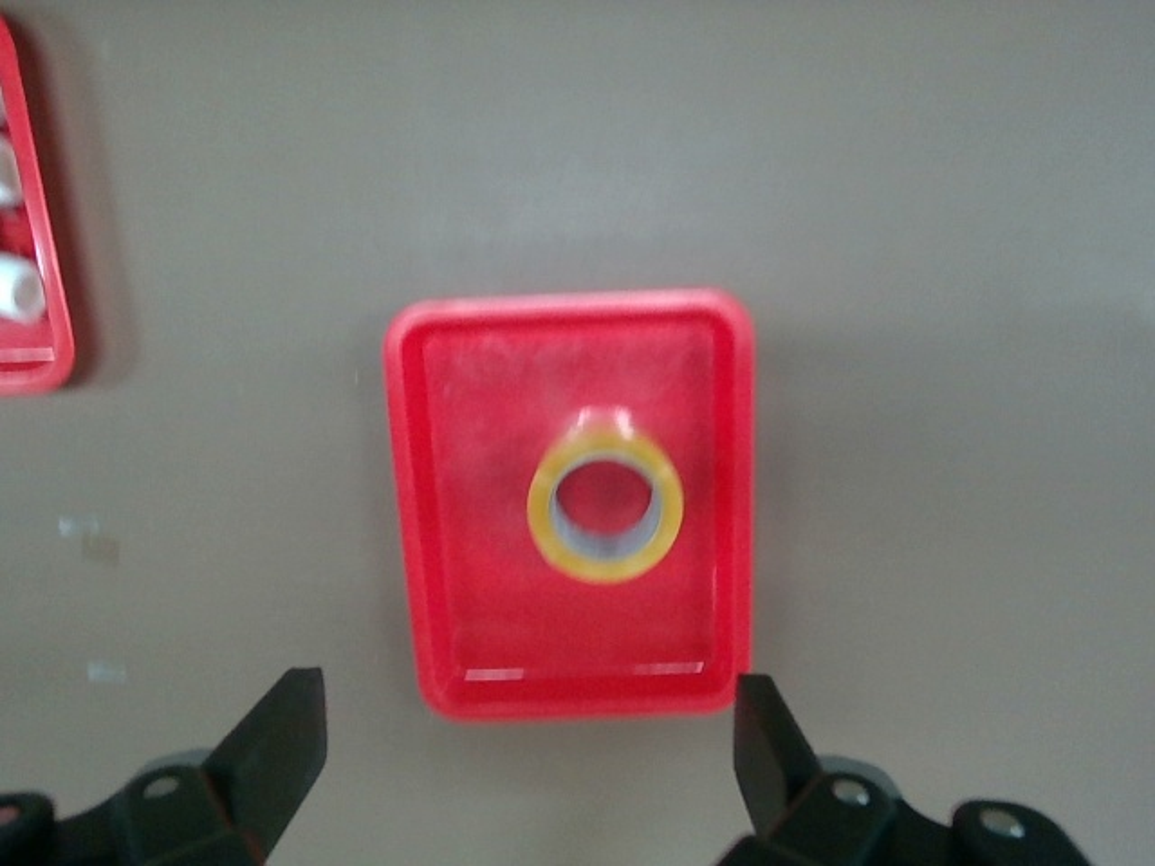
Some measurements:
I'm about to grab the tray. How wide is it (inches)? -> 10.4in
Depth estimate for the tray, please. (Unit: inches) -> 22.0in
how far is the tray near (x=468, y=540) from the tape near (x=605, y=515) in real life
(Unit: inches) -> 4.4in
Estimate depth: the tape. (Unit: inches) -> 21.7in
